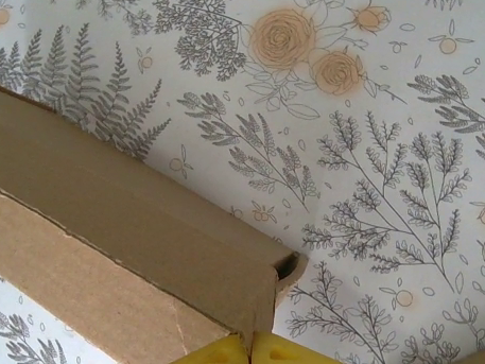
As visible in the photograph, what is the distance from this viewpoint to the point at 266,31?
0.877 feet

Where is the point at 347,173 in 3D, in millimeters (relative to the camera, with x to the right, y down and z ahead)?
(63, -5, 247)

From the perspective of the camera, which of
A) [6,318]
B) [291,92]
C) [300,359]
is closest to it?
[300,359]

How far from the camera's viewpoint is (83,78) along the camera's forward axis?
0.29 m

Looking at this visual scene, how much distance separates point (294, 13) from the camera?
0.27 m

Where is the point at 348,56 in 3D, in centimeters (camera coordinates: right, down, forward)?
(6.5, -7.6, 25.4)

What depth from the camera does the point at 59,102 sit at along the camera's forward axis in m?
0.29

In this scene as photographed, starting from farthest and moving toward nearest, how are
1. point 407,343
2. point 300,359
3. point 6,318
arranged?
1. point 6,318
2. point 407,343
3. point 300,359

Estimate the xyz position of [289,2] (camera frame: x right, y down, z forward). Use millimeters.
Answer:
(30, -114, 266)

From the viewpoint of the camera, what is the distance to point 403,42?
24.9 cm

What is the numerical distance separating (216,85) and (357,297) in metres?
0.16

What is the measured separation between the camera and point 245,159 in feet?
0.85

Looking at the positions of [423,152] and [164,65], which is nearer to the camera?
[423,152]

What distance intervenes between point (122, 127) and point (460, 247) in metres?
0.22

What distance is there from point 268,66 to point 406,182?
0.361 ft

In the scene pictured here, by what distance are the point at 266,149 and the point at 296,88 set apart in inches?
1.65

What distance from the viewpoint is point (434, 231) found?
0.766 ft

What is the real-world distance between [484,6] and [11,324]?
364 mm

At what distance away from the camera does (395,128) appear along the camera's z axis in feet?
0.80

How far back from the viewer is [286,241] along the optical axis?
0.25 m

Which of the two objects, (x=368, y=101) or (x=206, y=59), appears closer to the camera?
(x=368, y=101)

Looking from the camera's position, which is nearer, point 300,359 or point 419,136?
point 300,359

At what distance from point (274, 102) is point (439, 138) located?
0.10 m
